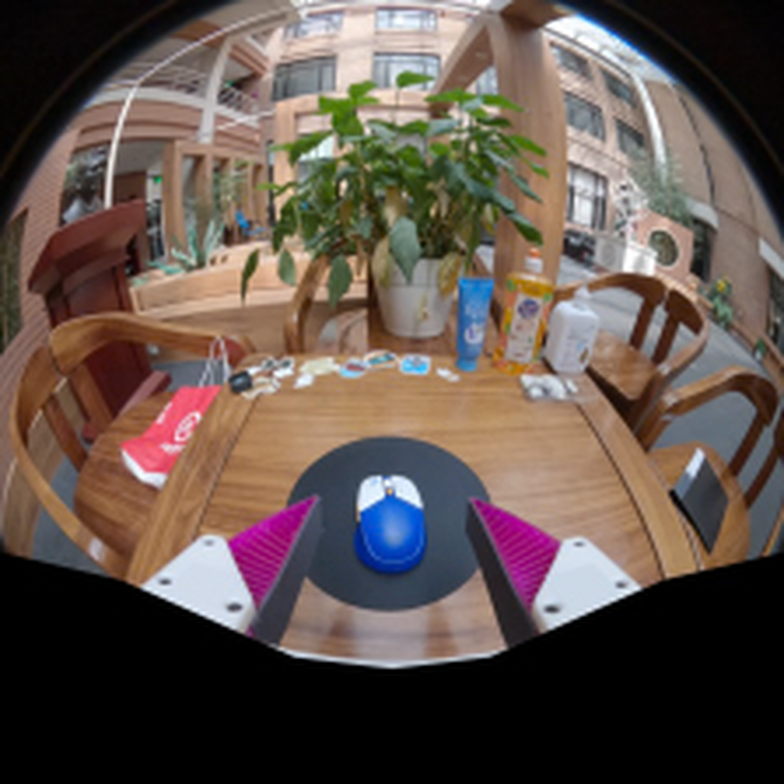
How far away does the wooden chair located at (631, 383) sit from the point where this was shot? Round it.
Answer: 32 inches
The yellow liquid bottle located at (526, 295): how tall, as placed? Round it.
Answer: 7 inches
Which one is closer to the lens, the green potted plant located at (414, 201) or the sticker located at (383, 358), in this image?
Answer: the sticker
